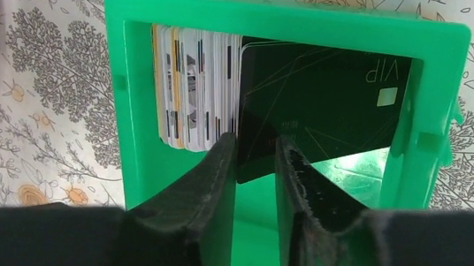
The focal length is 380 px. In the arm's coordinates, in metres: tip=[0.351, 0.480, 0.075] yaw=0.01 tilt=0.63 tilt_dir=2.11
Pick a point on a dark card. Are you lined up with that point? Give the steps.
Dark card: at (321, 95)
Spot straight below the gripper: (256, 139)
Error right in the picture ~ 0.022 m
Error up in the picture ~ 0.017 m
Picture right, in the arm's axes = (cos(yaw), sin(yaw)) = (cos(0.01), sin(0.01)) = (1.000, 0.010)
Picture up, in the arm's axes = (-sin(yaw), cos(yaw)) = (-0.010, 1.000)
Move = error right * picture right + error up * picture up = 0.022 * (1.000, 0.010) + 0.017 * (-0.010, 1.000) = (0.022, 0.017) m
Target = tip + move = (0.351, 0.480) + (0.022, 0.017) = (0.373, 0.497) m
Length of the move = sqrt(0.022**2 + 0.017**2) = 0.028 m
Lined up (within 0.02 m)? 0.028 >= 0.02, so no
